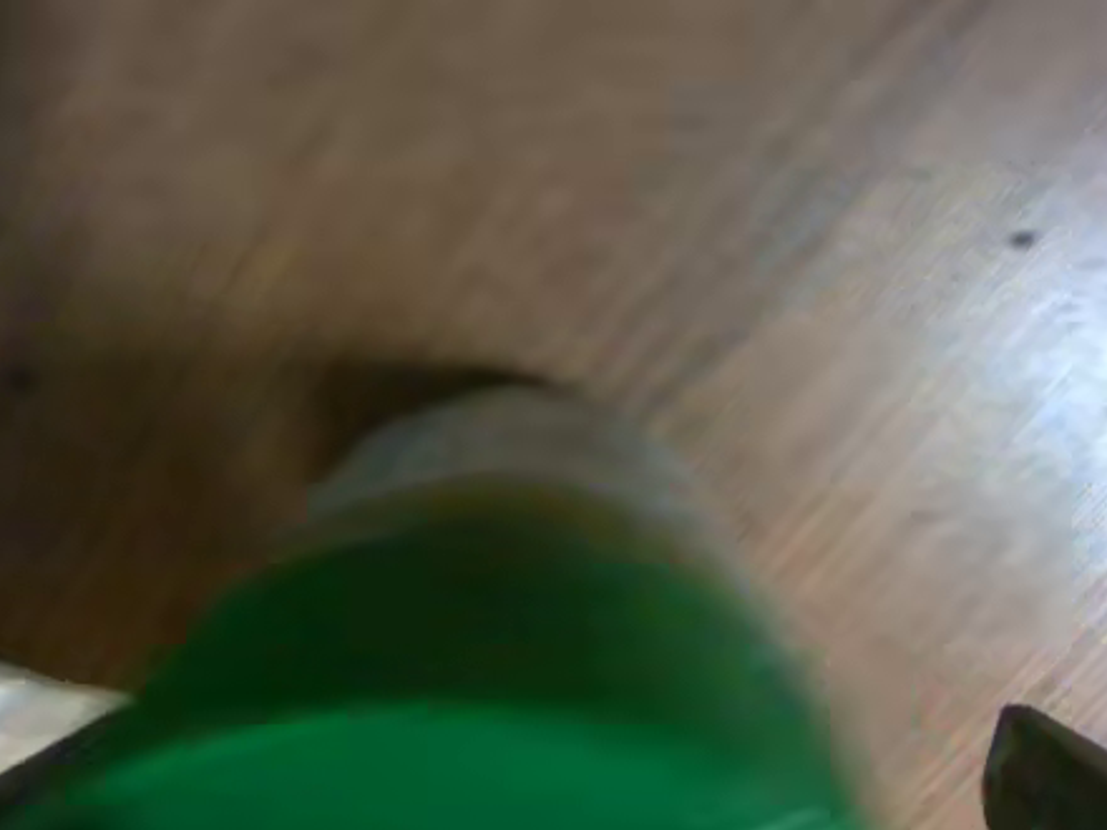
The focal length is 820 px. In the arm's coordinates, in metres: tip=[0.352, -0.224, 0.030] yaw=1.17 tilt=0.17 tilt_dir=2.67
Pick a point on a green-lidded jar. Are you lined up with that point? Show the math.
Green-lidded jar: at (479, 713)
Going straight down, the gripper lands at: (578, 604)
Gap right in the picture ≈ -0.006 m
Gap up in the picture ≈ 0.034 m (measured parallel to the ground, though from here the point appears below the landing spot)
Picture right, in the arm's axes = (cos(yaw), sin(yaw)) = (cos(1.17), sin(1.17)) = (0.390, 0.921)
Picture up, in the arm's axes = (-sin(yaw), cos(yaw)) = (-0.921, 0.390)
Move = gap right * picture right + gap up * picture up = -0.006 * (0.390, 0.921) + 0.034 * (-0.921, 0.390) = (-0.034, 0.008) m
Goal = tip + move = (0.352, -0.224) + (-0.034, 0.008) = (0.318, -0.216) m
Distance to move = sqrt((-0.034)^2 + 0.008^2) = 0.035 m
Lined up (within 0.02 m)? 0.035 >= 0.02, so no
